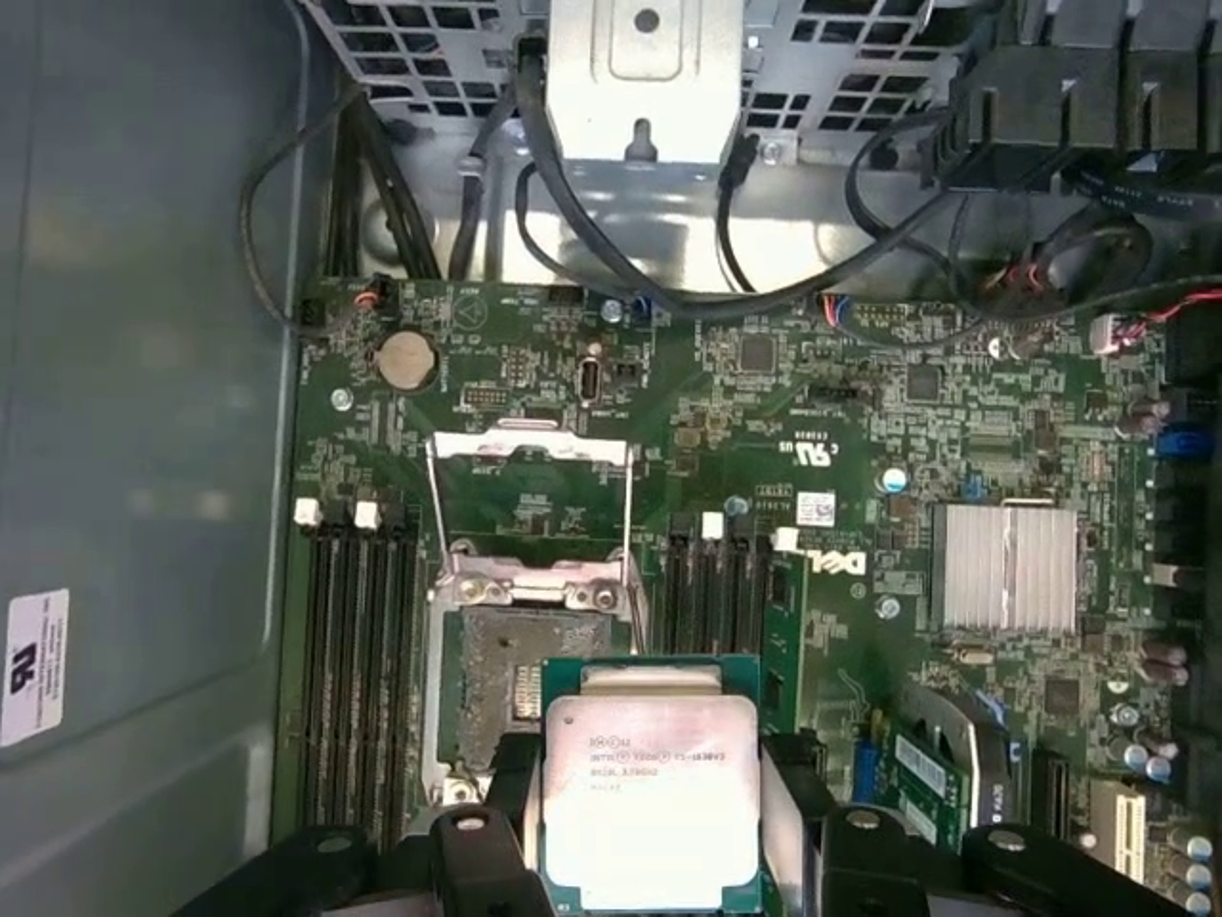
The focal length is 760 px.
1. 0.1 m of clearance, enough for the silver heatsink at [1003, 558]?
yes
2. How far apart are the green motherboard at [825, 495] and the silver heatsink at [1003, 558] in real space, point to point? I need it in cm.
The direct distance between the green motherboard at [825, 495] and the silver heatsink at [1003, 558] works out to 6.1 cm.
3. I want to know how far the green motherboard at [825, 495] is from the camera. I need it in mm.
Looking through the camera, the green motherboard at [825, 495] is about 263 mm away.
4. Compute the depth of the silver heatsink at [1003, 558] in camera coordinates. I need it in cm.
The estimated depth of the silver heatsink at [1003, 558] from the camera is 25.0 cm.
